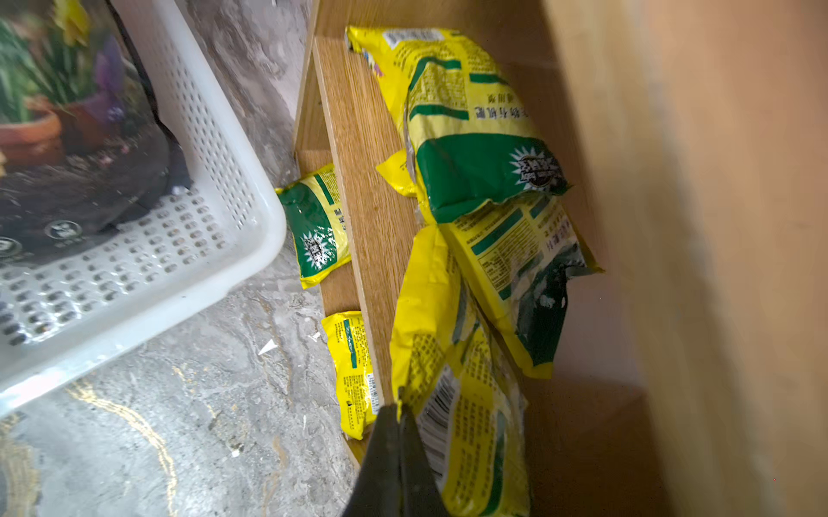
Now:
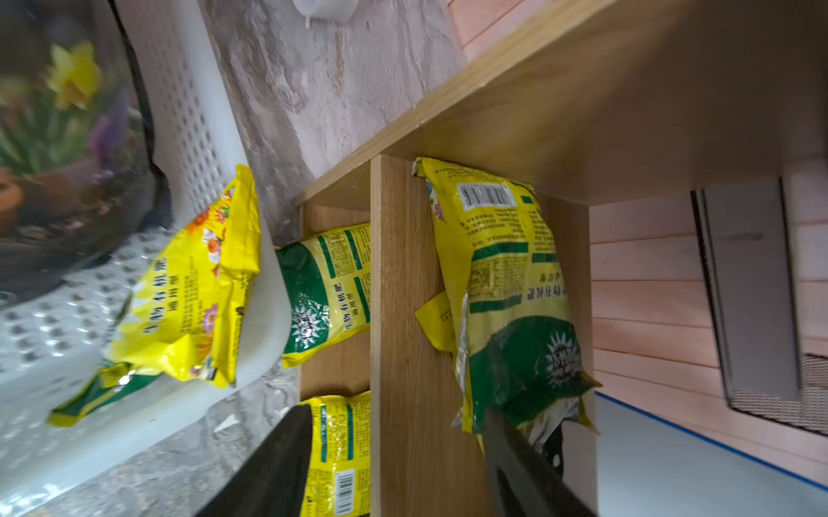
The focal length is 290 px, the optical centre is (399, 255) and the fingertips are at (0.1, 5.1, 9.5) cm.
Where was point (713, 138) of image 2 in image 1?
out of view
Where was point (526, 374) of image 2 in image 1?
[488, 175]
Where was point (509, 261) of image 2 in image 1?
[439, 73]
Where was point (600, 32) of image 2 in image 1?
out of view
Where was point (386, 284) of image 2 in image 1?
[341, 144]
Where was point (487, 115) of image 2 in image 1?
out of view
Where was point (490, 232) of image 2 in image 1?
[415, 53]
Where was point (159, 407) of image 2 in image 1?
[188, 289]
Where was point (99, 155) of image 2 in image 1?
[107, 92]
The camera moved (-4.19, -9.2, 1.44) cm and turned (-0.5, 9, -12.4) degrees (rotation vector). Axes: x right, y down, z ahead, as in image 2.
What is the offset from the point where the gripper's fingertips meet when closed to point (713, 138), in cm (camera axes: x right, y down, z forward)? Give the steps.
Match in image 1: out of view, so can't triangulate
Estimated depth ≈ 14.8 cm
Right of the camera ≈ 16.1 cm
Down from the camera ≈ -5.6 cm
Offset = (right, down, depth) - fingertips = (16.1, -5.6, 14.8) - (0.1, 5.1, 9.5) = (16.0, -10.7, 5.3) cm
Between the fingers? no
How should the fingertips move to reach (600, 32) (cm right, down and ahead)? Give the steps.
Match in image 1: out of view, so can't triangulate
Estimated depth ≈ 8.5 cm
Right of the camera ≈ 5.9 cm
Down from the camera ≈ -6.1 cm
Offset = (right, down, depth) - fingertips = (5.9, -6.1, 8.5) - (0.1, 5.1, 9.5) = (5.8, -11.2, -1.0) cm
Between the fingers? no
